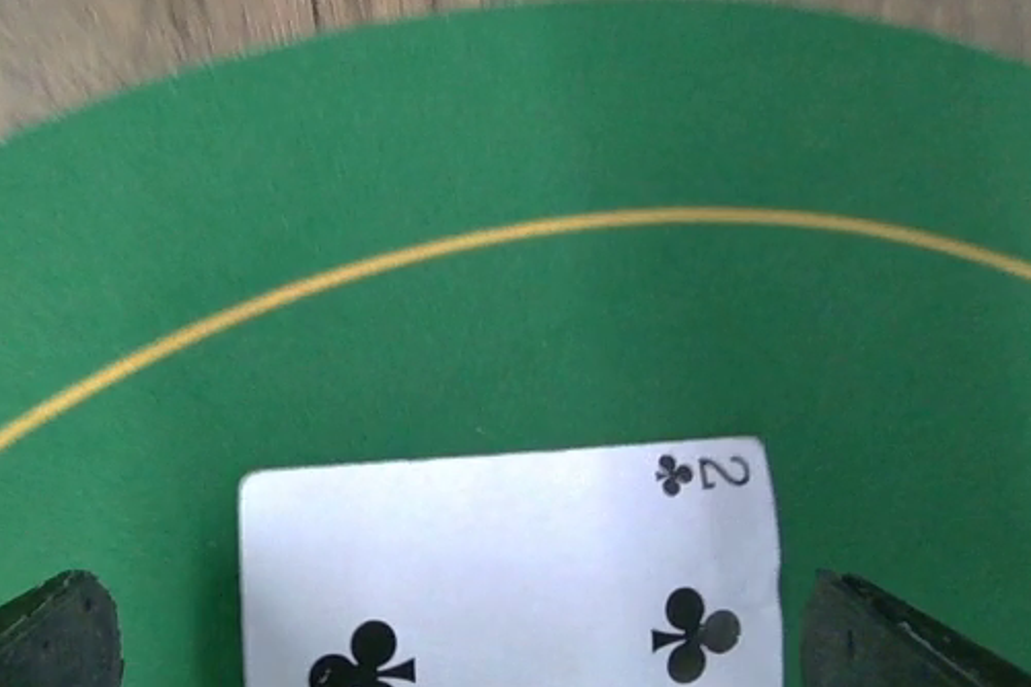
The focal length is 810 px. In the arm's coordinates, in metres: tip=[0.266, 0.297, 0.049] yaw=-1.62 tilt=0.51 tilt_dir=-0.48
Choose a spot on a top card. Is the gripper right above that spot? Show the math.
Top card: pixel (505, 640)
Spot straight below the gripper: (419, 562)
Offset right in the image ≈ 0.014 m
Offset up in the image ≈ -0.012 m
Image right, in the arm's axes = (cos(yaw), sin(yaw)) = (cos(-1.62), sin(-1.62)) = (-0.049, -0.999)
Image up, in the arm's axes = (-sin(yaw), cos(yaw)) = (0.999, -0.049)
Move = offset right × image right + offset up × image up = 0.014 × (-0.049, -0.999) + (-0.012) × (0.999, -0.049) = (-0.013, -0.013) m
Goal = tip + move = (0.266, 0.297) + (-0.013, -0.013) = (0.253, 0.284) m
Length of the move = √((-0.013)² + (-0.013)²) = 0.018 m
Lined up (within 0.02 m)? 0.018 < 0.02, so yes
